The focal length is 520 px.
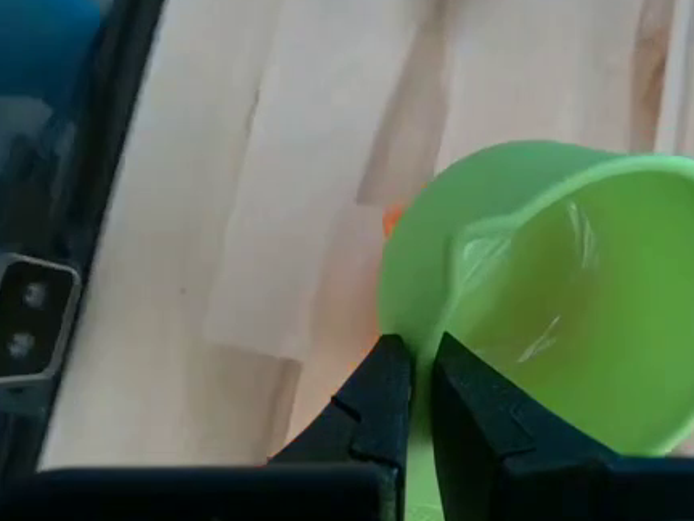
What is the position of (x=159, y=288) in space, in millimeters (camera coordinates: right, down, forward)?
(-78, 12, 222)

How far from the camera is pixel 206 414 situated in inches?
8.45

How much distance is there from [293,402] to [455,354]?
13.6 centimetres

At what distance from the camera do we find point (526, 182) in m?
0.10

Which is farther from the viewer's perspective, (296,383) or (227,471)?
(296,383)

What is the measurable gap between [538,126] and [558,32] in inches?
1.81

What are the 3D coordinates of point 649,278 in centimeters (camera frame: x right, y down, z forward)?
(8.0, 0.5, 13.3)

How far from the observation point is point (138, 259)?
0.22 m

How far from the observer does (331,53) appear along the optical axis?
0.768 feet

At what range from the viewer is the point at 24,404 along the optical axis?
0.701ft

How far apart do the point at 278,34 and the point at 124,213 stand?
104mm

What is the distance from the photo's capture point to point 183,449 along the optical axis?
21.3cm

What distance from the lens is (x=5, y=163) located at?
187mm

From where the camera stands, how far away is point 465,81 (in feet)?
0.76

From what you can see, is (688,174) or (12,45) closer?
(688,174)

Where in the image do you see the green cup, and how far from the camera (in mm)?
[598, 290], 143 mm

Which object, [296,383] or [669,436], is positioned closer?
[669,436]

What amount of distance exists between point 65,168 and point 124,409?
10.3 cm
